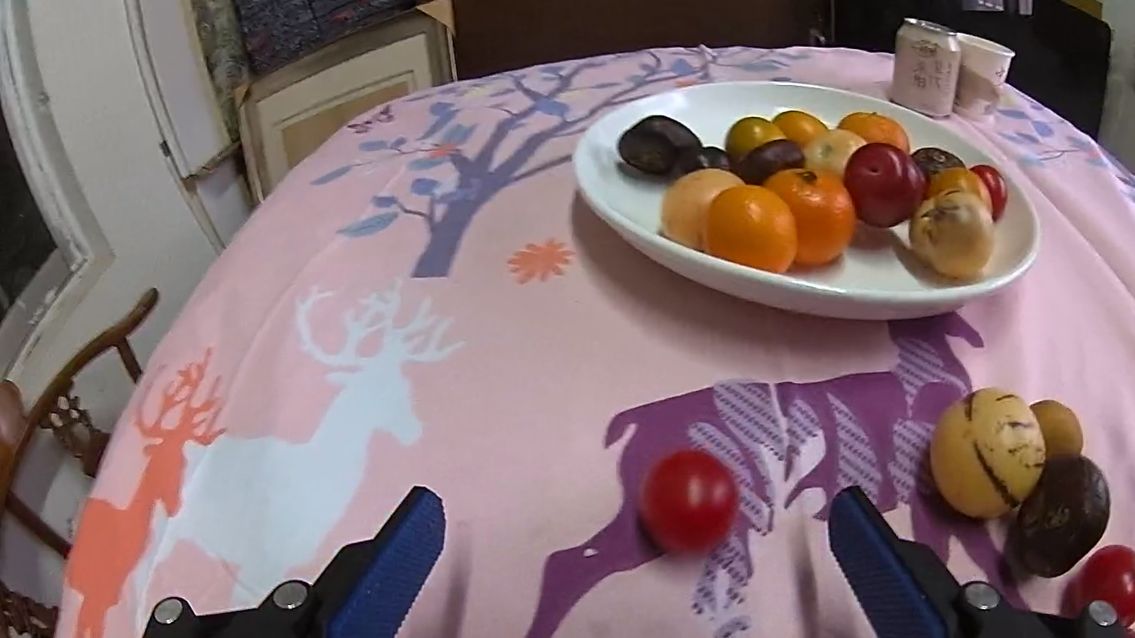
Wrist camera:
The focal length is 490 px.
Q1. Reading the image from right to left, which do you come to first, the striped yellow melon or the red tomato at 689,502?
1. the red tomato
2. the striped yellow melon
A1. 2

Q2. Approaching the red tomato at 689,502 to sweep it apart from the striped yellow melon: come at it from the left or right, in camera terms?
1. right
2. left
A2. 1

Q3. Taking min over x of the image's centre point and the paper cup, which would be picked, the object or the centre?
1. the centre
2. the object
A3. 1

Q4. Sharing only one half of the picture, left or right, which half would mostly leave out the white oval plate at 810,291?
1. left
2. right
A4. 1

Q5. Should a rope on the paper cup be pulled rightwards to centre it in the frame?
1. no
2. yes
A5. 1

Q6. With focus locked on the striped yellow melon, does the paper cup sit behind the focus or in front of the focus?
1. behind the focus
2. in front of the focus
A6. 1

